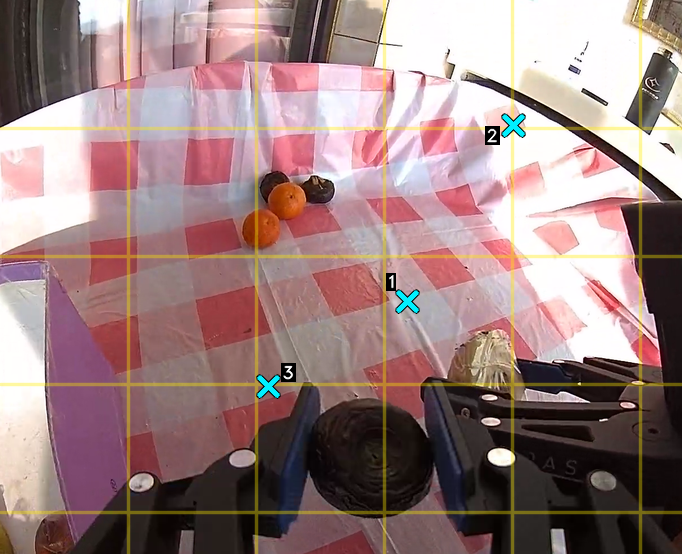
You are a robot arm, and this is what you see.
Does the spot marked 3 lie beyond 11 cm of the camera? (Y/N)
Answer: Y
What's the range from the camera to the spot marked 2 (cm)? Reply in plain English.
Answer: From the viewpoint of this photo, the spot marked 2 is 42.5 cm away.
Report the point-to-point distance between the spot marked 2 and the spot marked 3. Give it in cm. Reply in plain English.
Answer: The straight-line distance between the spot marked 2 and the spot marked 3 is 46.1 cm.
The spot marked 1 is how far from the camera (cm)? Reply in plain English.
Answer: The range from the camera to the spot marked 1 is 31.9 cm.
